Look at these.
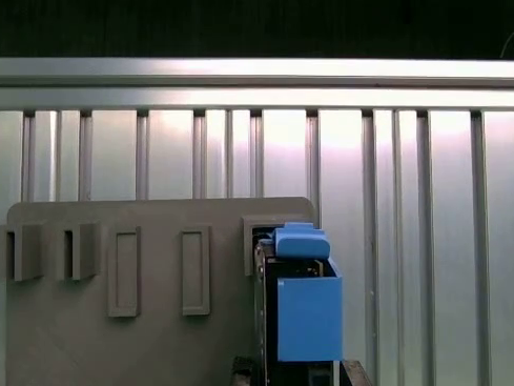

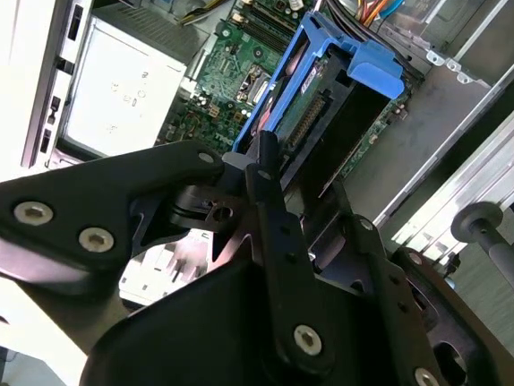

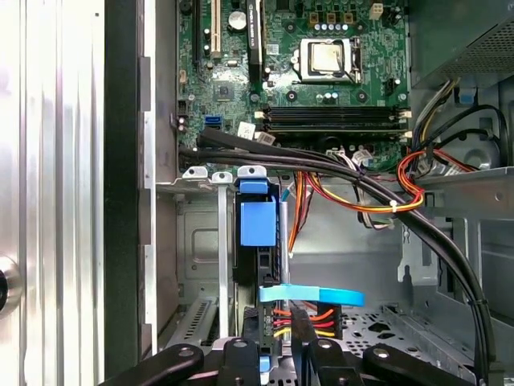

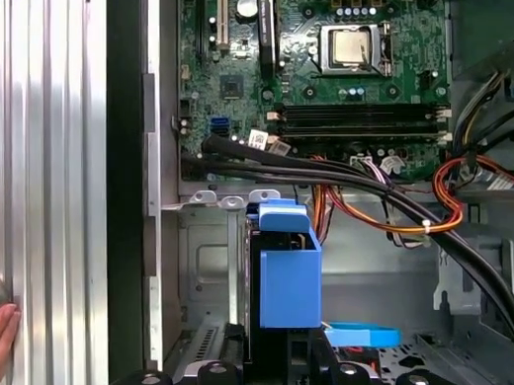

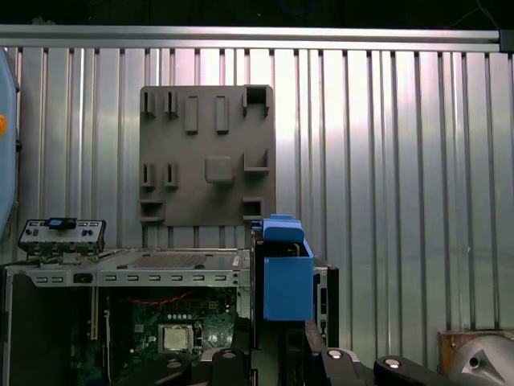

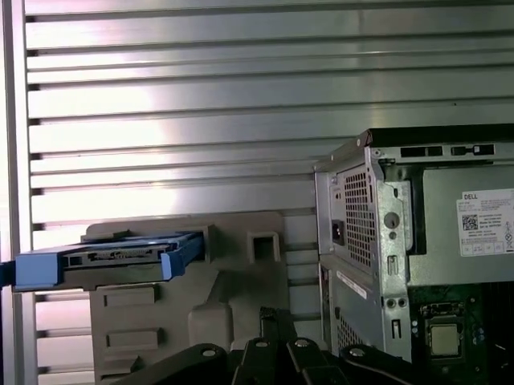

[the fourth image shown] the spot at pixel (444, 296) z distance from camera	0.311 metres
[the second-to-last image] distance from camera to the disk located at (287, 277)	0.121 metres
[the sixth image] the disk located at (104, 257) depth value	0.204 metres
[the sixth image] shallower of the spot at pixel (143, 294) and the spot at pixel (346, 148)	The spot at pixel (346, 148)
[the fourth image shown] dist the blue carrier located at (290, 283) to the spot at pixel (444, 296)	0.238 metres
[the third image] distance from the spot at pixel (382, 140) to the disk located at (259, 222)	0.207 metres
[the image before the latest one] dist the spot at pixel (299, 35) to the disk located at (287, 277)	0.492 metres
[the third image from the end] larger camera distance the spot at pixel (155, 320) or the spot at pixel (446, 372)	The spot at pixel (446, 372)
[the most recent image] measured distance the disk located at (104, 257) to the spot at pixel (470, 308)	0.369 metres
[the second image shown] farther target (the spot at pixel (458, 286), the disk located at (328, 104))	The spot at pixel (458, 286)
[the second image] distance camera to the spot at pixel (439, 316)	0.103 metres
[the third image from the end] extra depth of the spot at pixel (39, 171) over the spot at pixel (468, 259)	0.117 metres
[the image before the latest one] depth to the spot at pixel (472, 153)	0.516 metres
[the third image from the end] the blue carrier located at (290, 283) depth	0.125 metres
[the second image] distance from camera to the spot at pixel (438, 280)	0.113 metres
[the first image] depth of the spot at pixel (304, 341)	0.122 metres
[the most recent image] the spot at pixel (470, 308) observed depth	0.343 metres
